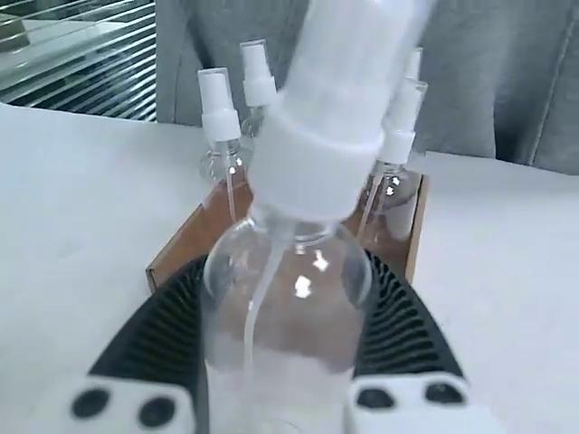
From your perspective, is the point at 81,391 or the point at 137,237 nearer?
the point at 81,391

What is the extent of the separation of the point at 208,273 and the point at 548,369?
9.18 inches

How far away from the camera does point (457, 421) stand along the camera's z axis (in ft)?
0.24

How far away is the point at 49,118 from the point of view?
0.57m

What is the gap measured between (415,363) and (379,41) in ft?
0.22

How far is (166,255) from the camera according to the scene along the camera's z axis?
0.27 meters

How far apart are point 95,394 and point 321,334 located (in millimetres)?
53

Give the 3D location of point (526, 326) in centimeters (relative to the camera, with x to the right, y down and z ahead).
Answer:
(15.2, 7.3, 27.3)

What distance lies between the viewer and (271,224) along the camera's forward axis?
0.10 meters

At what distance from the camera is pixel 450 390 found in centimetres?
8.1

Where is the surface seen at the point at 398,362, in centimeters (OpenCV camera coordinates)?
(2.2, 3.2, 9.0)

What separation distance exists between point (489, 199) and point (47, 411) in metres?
0.40

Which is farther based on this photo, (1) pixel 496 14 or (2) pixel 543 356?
(1) pixel 496 14

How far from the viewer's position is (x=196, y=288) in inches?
4.45

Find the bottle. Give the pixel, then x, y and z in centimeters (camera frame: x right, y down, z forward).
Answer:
[285,298], at (-0.3, 2.1, 10.3)

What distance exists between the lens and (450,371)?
86 millimetres

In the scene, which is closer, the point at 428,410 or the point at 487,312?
the point at 428,410

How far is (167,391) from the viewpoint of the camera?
0.249 feet
